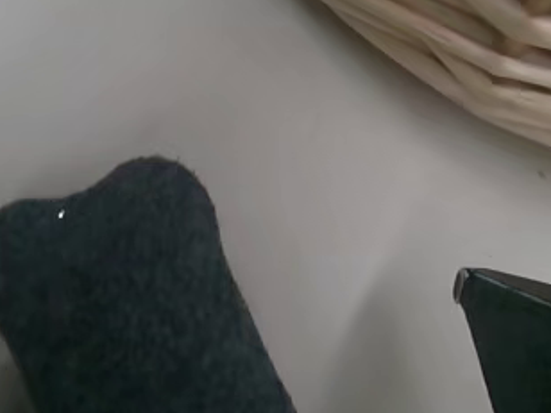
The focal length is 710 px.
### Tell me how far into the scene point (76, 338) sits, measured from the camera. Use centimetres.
9.2 cm

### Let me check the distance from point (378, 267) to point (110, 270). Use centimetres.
5.6 cm

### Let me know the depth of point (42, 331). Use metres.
0.093 m

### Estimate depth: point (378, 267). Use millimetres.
134 mm

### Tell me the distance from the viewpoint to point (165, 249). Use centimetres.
9.9 cm

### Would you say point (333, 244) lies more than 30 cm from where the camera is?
No

